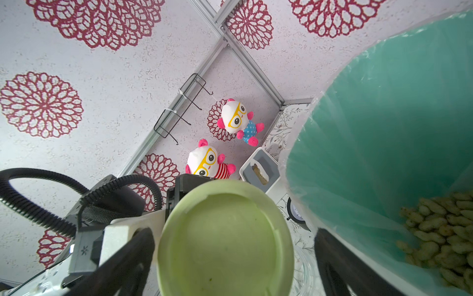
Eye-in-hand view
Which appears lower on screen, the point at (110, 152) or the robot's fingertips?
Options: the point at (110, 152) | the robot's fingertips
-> the robot's fingertips
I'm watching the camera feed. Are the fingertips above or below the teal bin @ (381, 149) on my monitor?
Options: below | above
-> below
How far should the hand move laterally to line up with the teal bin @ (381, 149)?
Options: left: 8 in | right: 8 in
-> right: 8 in
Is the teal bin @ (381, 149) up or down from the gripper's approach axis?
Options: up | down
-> down
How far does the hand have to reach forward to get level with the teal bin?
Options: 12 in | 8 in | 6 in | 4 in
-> 6 in
